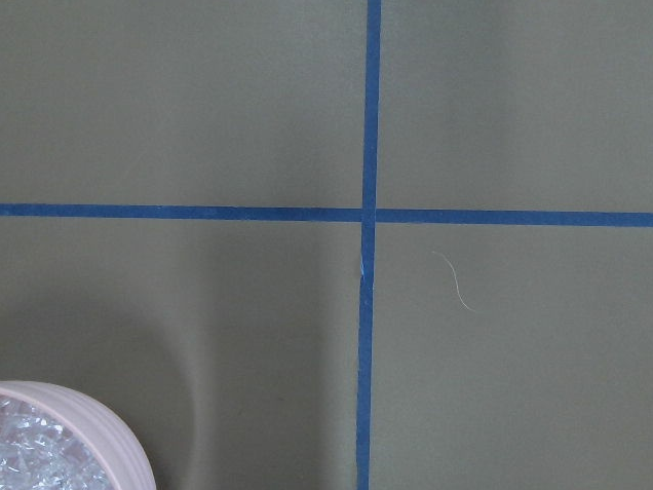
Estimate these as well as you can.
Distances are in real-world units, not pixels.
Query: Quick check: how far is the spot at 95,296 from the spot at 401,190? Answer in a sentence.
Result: The distance is about 25.1cm.
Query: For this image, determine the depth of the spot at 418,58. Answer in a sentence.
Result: The camera is 34.9cm from the spot at 418,58.
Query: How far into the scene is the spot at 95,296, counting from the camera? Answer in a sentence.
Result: I'd say 37.3cm.
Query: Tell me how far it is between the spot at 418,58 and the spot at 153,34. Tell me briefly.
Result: Approximately 20.6cm.
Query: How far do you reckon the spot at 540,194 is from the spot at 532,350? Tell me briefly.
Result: Looks like 11.2cm.
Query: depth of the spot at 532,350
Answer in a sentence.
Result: I'd estimate 33.9cm.
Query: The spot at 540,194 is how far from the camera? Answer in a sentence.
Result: It's about 34.0cm away.
